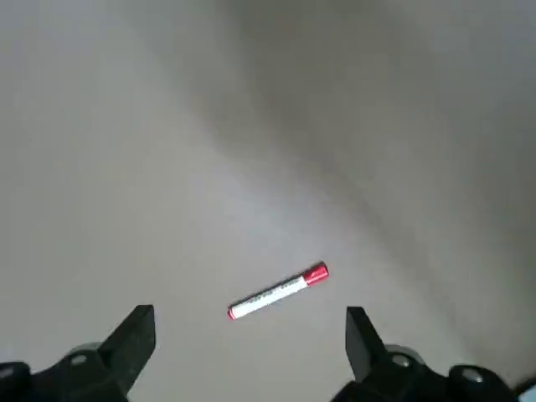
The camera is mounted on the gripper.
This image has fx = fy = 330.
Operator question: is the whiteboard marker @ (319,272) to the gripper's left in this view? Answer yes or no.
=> no
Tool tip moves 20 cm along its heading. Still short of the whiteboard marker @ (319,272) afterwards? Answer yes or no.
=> yes
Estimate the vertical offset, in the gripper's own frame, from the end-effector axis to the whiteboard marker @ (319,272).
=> 6.8 cm down
